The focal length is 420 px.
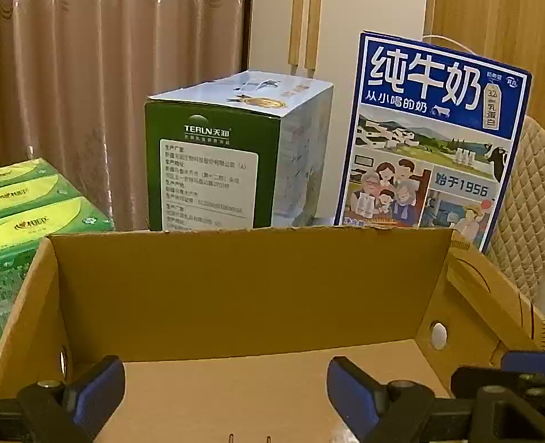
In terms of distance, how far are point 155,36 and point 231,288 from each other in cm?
104.8

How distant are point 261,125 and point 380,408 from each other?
270 mm

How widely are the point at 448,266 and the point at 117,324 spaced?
0.281 meters

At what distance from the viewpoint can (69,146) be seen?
119.7 cm

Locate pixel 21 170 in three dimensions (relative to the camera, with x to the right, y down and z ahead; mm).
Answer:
(-306, -70, 454)

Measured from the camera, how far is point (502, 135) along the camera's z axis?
47.8 cm

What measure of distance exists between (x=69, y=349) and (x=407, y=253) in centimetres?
29.2

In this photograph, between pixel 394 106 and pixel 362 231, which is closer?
pixel 362 231

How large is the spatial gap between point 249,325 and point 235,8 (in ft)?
3.733

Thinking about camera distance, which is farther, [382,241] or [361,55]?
[361,55]

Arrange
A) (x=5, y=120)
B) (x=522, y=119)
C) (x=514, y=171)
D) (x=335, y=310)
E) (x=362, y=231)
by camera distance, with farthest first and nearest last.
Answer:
(x=5, y=120) → (x=514, y=171) → (x=522, y=119) → (x=335, y=310) → (x=362, y=231)

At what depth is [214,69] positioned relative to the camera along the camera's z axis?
129.9 cm

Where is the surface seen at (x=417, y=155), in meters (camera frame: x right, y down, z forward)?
(0.190, -0.088, 0.527)

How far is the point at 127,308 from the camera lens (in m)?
0.305

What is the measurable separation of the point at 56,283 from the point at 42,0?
3.750 feet

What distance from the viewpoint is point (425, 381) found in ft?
1.167

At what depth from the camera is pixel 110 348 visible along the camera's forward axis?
12.62 inches

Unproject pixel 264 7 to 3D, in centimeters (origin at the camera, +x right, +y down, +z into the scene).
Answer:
(-1.1, -61.2, 110.0)

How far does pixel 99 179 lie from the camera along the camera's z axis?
4.167ft

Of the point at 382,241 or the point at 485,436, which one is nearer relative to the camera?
the point at 485,436

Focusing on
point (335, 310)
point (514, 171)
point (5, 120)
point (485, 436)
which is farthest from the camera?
point (5, 120)

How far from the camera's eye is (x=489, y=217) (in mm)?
526

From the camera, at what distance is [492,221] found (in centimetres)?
52.6
